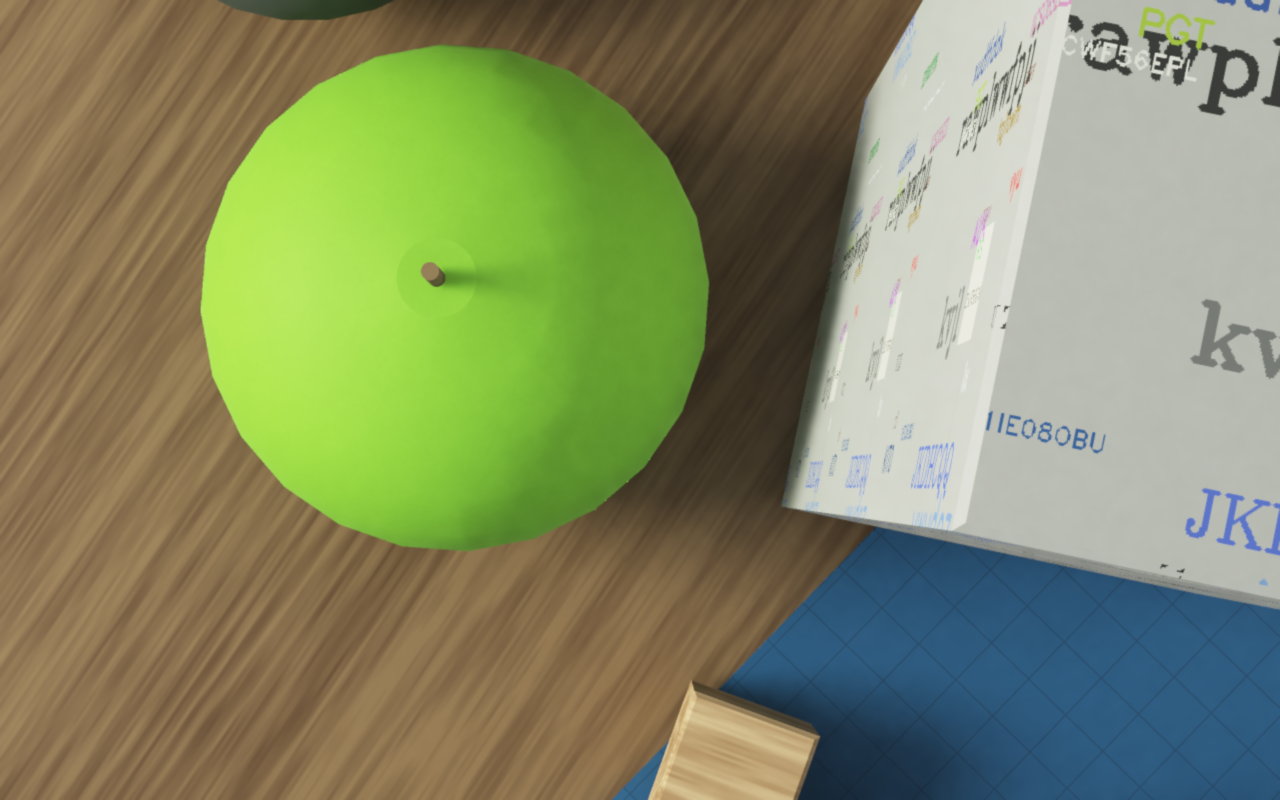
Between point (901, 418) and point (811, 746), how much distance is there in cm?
14.7

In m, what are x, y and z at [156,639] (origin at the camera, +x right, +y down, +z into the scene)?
(-0.082, 0.041, 0.386)

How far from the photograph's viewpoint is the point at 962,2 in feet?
0.824

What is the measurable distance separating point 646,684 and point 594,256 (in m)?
0.094

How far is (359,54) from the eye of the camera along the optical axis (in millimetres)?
389

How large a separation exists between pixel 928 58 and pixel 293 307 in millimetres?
98

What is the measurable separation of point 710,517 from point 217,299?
9.8 centimetres

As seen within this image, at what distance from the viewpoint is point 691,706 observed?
1.186 ft

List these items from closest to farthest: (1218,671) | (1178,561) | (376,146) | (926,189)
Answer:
(1178,561), (926,189), (376,146), (1218,671)

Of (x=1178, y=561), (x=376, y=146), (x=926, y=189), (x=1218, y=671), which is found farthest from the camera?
(x=1218, y=671)

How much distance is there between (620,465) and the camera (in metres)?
0.337

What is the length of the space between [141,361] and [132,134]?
39mm

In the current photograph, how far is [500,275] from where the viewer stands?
317mm

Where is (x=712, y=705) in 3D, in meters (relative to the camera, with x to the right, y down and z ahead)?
(0.012, 0.049, 0.361)

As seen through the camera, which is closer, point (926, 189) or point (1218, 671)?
point (926, 189)

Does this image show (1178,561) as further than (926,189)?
No

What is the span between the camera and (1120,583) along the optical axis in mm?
383

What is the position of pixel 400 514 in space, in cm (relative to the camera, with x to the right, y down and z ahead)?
(-3.5, 1.7, 33.1)

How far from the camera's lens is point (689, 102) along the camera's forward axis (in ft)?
1.276

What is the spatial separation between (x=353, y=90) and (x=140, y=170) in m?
0.073

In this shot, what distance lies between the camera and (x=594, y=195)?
0.323m

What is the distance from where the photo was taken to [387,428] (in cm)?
32.0

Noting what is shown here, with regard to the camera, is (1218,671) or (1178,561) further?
(1218,671)
